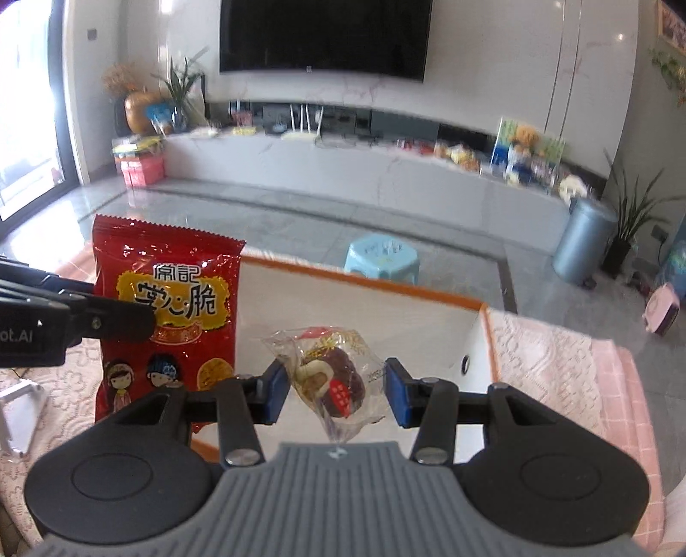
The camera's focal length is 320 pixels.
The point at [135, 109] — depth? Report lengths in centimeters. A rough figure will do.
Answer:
Roughly 159cm
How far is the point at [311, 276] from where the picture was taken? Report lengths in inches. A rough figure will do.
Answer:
Roughly 13in
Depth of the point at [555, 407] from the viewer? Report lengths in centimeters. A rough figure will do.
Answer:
Roughly 34cm
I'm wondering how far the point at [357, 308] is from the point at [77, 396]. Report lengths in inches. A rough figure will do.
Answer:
Roughly 15in
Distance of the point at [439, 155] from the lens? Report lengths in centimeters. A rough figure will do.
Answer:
Roughly 149cm
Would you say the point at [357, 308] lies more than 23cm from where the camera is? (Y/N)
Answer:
Y
